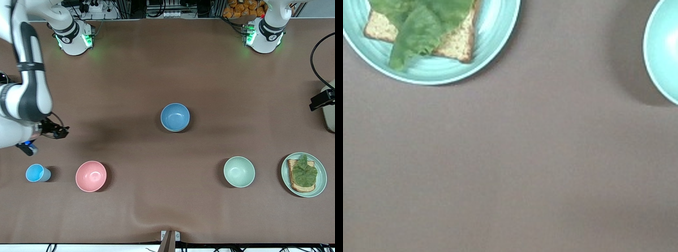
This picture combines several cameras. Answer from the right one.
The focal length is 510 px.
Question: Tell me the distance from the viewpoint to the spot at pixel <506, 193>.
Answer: 58.9 cm.

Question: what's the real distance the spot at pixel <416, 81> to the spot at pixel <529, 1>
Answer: 15.0 cm.

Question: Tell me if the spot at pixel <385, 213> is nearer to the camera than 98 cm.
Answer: Yes.

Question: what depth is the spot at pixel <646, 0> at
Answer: 55.4 cm.

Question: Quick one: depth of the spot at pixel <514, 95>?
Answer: 57.5 cm.

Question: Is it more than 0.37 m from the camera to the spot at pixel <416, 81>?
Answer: Yes.

